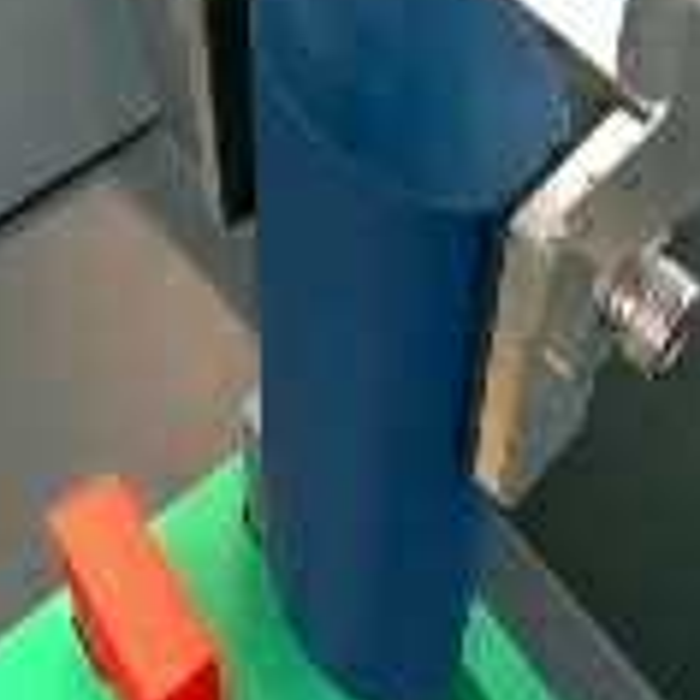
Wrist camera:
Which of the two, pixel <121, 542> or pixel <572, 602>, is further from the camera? pixel <572, 602>
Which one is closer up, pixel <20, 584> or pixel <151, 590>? pixel <151, 590>
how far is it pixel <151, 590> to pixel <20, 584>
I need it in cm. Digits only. 13.7
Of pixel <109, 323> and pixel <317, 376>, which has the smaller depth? pixel <317, 376>
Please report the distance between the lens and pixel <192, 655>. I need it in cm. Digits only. 27.0
